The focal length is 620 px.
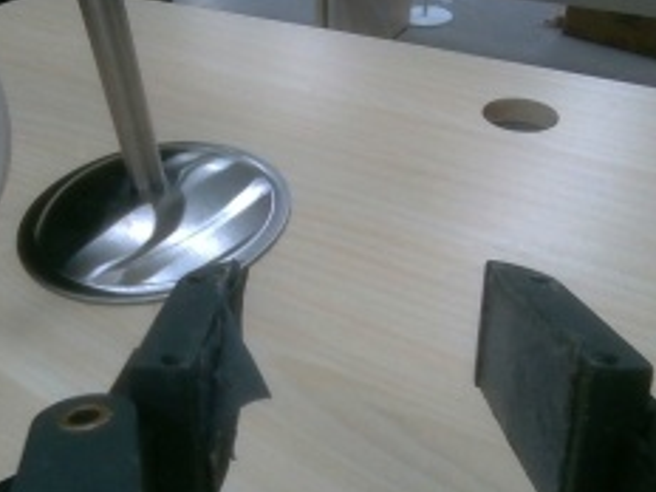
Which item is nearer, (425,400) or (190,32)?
(425,400)

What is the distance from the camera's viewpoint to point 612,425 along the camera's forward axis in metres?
0.072

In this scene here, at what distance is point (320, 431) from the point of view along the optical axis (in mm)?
228

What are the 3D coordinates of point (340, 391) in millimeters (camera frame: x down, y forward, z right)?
(58, 242, 5)

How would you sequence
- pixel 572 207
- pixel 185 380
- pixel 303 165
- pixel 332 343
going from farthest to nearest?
pixel 303 165 > pixel 572 207 > pixel 332 343 > pixel 185 380

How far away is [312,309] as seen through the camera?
0.278 metres

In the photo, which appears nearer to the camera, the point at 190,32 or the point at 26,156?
the point at 26,156

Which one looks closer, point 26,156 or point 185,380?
point 185,380

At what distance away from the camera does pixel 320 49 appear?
509mm

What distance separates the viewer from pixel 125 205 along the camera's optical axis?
328mm

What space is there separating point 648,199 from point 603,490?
305 millimetres

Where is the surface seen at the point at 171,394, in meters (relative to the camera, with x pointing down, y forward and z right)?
(0.017, 0.070, -0.018)

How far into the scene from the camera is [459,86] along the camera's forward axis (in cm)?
45.1

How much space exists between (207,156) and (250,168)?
0.097 ft

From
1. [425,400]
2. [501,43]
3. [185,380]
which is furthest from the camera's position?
[501,43]

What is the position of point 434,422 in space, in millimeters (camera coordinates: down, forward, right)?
(67, 230, 40)

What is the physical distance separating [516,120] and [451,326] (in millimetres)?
202

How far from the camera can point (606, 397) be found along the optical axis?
0.071 metres

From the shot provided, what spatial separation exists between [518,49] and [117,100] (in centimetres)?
188.5

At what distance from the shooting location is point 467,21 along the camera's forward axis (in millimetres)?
2131

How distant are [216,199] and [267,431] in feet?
0.482

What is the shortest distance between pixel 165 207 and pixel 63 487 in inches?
11.09

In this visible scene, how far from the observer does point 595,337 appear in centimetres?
7.6
